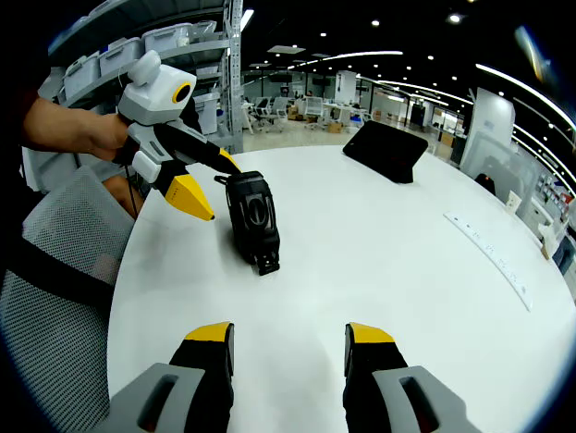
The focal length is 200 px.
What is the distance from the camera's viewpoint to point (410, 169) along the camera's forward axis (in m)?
0.402

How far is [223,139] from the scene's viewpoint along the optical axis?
3.191 ft

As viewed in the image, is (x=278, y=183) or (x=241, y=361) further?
(x=278, y=183)

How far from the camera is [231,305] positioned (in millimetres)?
174

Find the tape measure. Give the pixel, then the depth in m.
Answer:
(252, 218), 0.199 m

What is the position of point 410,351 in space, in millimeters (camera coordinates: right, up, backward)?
(117, -126, -126)

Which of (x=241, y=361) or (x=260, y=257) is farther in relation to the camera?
(x=260, y=257)

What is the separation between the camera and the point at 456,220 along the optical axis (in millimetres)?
300

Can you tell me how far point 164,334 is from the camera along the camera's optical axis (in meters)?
0.137

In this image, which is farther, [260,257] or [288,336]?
[260,257]

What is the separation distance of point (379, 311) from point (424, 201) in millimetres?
307

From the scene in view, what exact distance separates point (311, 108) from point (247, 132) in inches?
61.56

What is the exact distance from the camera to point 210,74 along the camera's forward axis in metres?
1.573

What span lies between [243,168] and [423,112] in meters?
6.329

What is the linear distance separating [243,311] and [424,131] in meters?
6.255

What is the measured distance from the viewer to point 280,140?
126.60 inches

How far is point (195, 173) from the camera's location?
456 mm

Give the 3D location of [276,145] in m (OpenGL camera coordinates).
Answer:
(-0.175, 1.113, -2.937)
